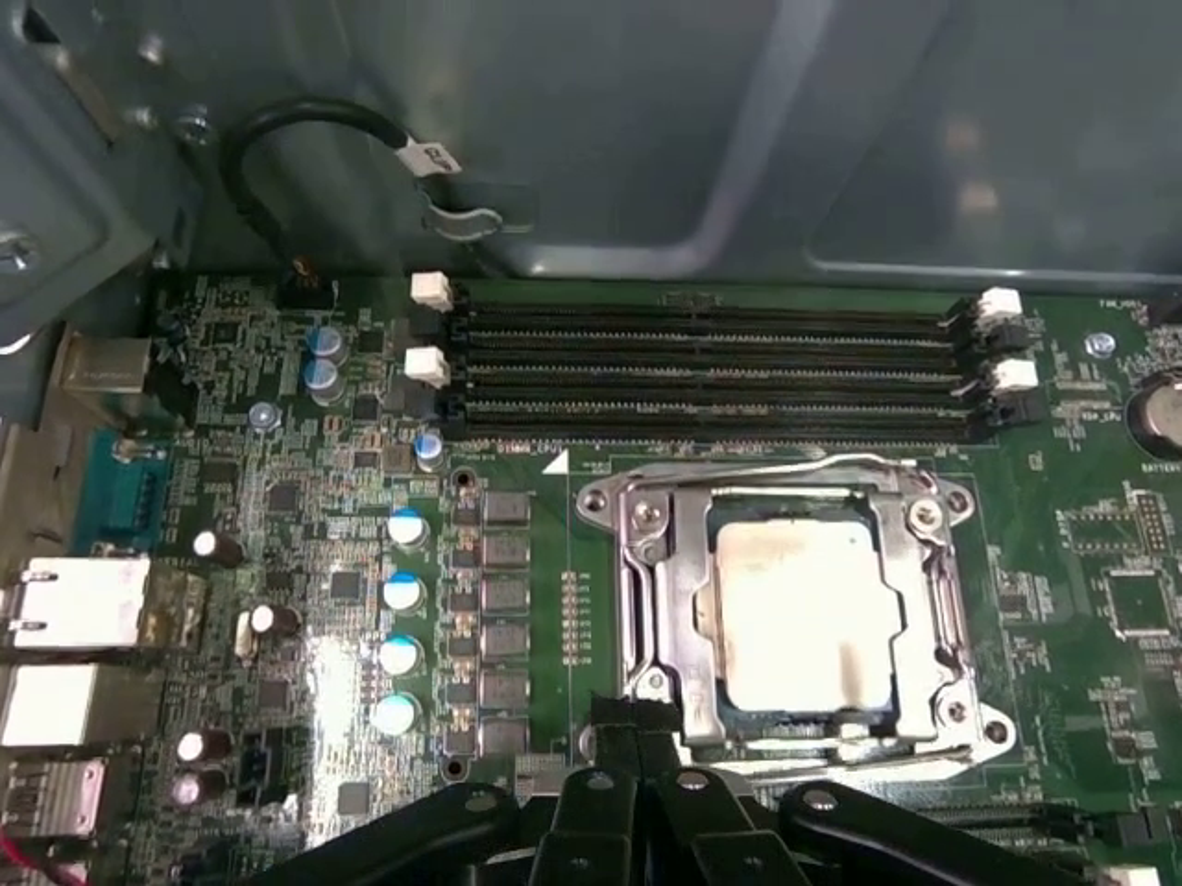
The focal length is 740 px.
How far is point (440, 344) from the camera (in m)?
0.180
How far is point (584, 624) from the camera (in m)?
0.175
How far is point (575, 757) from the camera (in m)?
0.165
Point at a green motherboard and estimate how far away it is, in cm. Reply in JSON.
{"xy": [296, 497], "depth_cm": 17.8}
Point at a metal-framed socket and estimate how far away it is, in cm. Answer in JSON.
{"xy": [647, 554], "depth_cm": 17.7}
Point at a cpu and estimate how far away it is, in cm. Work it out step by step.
Location: (804, 610)
Edge pixels: (799, 517), (799, 713)
Apparent span = 713 − 517 = 196 px
True span ≈ 4.5 cm
Depth = focal length × true span ÷ apparent span = 740 × 4.5 ÷ 196 = 17.0 cm
